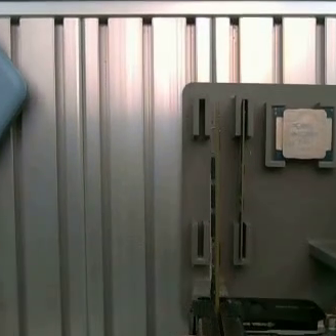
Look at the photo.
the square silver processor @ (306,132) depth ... 34cm
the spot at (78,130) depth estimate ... 37cm
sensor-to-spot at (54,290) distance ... 37cm
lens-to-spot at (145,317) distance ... 37cm
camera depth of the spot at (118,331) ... 37cm
